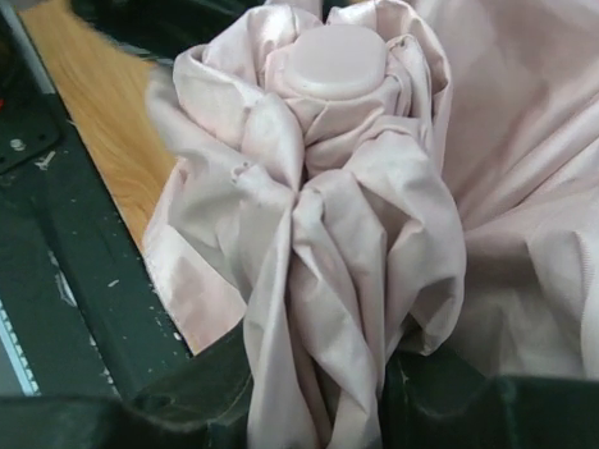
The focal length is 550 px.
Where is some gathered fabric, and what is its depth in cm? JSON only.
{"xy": [355, 307], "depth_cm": 7.6}
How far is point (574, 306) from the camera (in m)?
0.086
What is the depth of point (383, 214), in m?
0.078
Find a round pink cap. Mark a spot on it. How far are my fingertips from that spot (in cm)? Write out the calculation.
Where the fingertips would meet: at (306, 293), depth ≈ 14.9 cm
Round pink cap: at (335, 60), depth ≈ 8.6 cm
Forward = object depth − fingertip depth = 8.6 − 14.9 = -6.3 cm
Right of the fingertips ≈ 0.7 cm
Down from the fingertips ≈ -4.4 cm
Distance = √(forward² + right² + down²) = √((-6.3)² + 0.7² + (-4.4)²) = 7.7 cm
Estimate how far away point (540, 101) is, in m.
0.114
